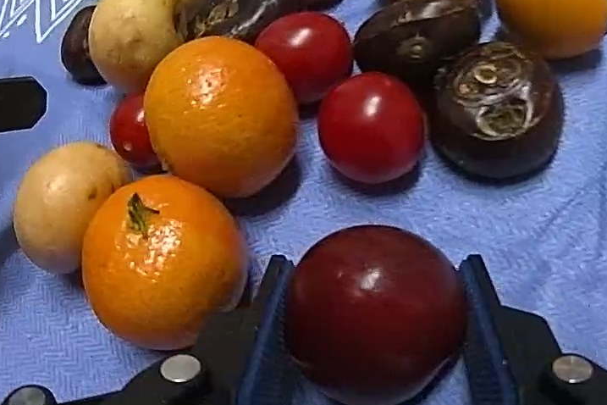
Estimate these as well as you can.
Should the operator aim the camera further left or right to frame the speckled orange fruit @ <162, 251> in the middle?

left

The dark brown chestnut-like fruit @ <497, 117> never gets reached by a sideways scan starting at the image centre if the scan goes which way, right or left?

left

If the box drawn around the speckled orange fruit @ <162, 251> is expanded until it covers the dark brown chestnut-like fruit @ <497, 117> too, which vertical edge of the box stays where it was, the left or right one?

left

